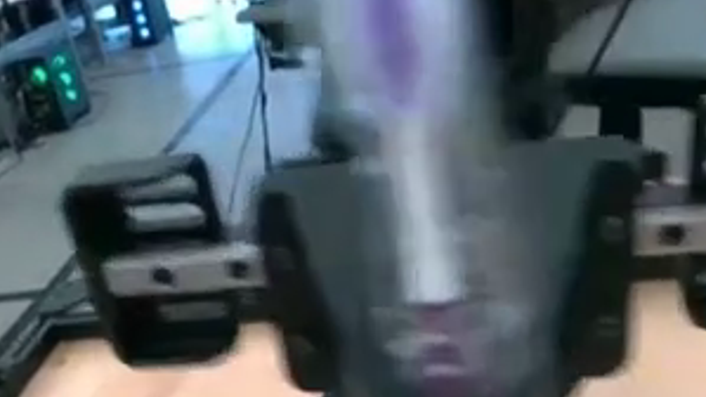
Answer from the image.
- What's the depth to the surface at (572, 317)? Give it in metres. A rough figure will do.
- approx. 0.16 m
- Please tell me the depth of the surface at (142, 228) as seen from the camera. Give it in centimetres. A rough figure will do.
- approx. 19 cm
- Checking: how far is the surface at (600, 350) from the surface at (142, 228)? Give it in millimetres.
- approx. 114 mm
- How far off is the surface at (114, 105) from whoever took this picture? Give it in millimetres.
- approx. 5151 mm
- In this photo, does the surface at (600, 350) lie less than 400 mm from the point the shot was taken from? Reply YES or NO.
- YES
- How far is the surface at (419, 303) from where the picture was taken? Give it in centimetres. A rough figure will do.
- approx. 12 cm
